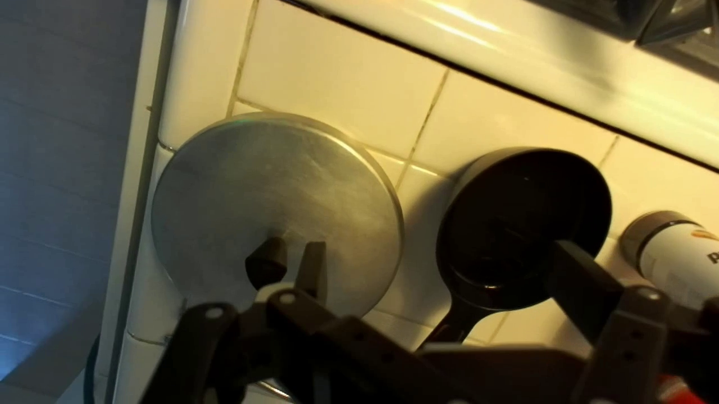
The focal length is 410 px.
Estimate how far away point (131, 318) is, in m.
0.306
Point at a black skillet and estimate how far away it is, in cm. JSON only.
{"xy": [530, 201], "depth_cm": 23.7}
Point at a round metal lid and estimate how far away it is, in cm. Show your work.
Pixel: (271, 177)
Edge pixels: (152, 206), (401, 219)
Apparent size = √((401 − 152)² + (219 − 206)²) = 249 px
Physical size ≈ 14.7 cm
Distance from the camera = focal length × physical size ÷ apparent size = 410 × 14.7 ÷ 249 = 24.2 cm
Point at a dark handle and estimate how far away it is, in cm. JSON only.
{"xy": [465, 315], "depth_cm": 24.1}
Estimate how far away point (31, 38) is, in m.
1.099
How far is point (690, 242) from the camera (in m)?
0.229
